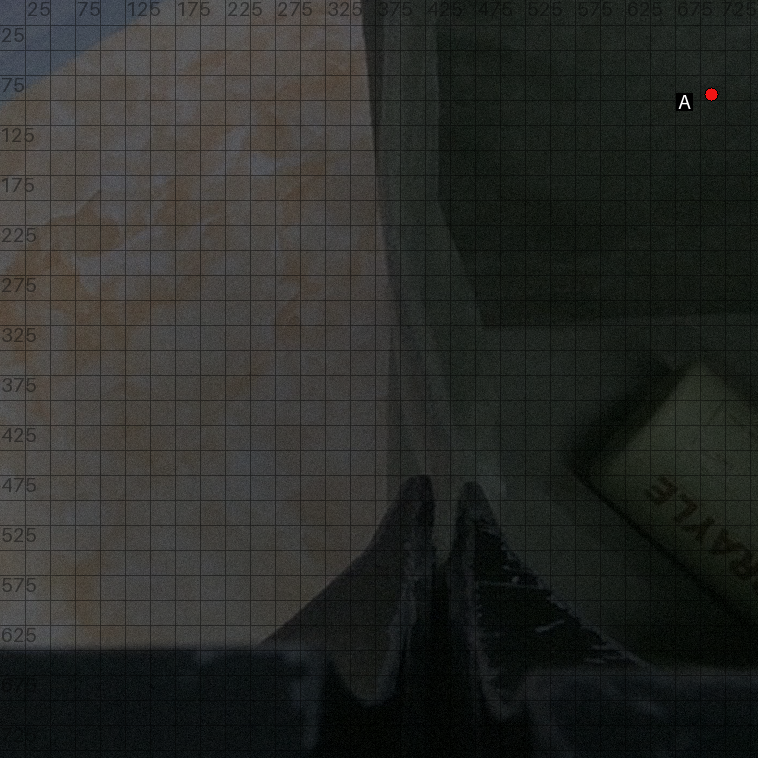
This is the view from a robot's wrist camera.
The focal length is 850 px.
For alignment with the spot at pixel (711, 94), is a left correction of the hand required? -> no
